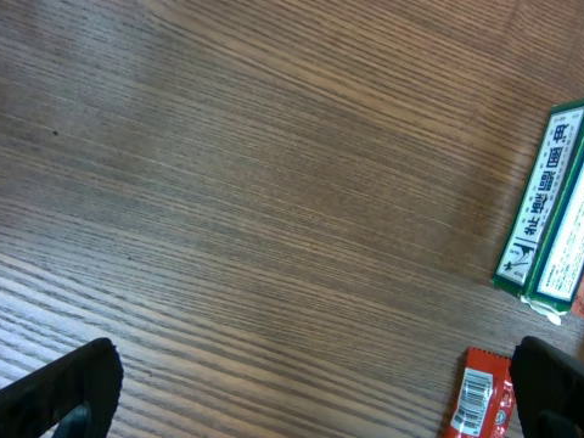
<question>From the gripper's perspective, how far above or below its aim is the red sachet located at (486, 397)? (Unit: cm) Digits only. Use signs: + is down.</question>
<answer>10.0</answer>
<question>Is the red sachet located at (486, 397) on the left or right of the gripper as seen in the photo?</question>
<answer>right</answer>
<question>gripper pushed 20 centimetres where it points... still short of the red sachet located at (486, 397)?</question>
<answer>no</answer>
